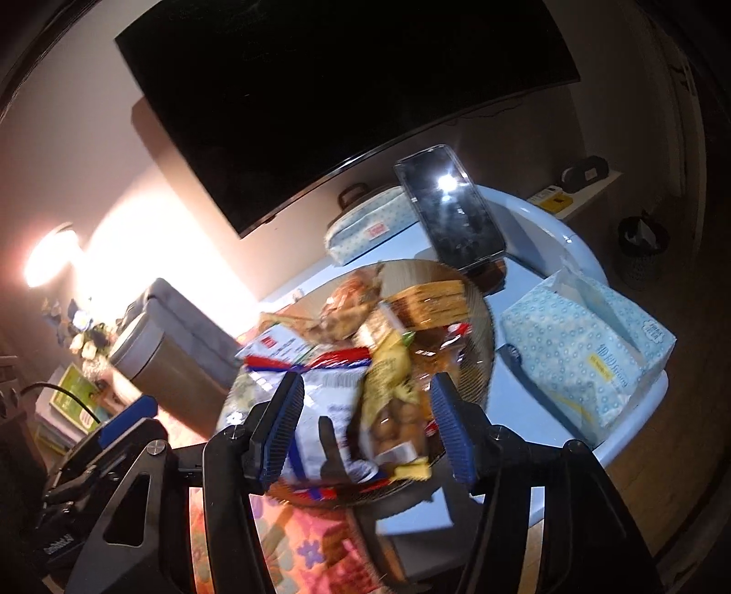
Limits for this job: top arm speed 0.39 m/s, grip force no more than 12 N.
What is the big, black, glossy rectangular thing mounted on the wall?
A television
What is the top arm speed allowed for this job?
The top arm speed allowed is 0.39 m/s.
I'd like to know which is nearer the camera: pixel (428, 489) or pixel (160, 247).
pixel (428, 489)
Range to pixel (435, 482), in cm?
18.5 centimeters
From the camera's point of view, is the dish at (487, 338) more than 9 centimeters away? Answer yes or no.
yes
what depth is pixel (301, 422) at
Answer in cm.
15.2 centimeters
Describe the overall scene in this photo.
A gripper with dark jaws is reaching towards a round bowl full of packaged snacks on a light blue table. Other things, including a phone and a patterned soft package, sit around the bowl. A glowing lamp lights the wall on the left, and a large dark screen is on the wall behind.
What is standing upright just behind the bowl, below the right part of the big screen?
It is a smartphone with a dark screen that reflects a bright light.
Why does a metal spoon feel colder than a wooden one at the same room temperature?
Metal conducts heat away from your hand faster than wood does.
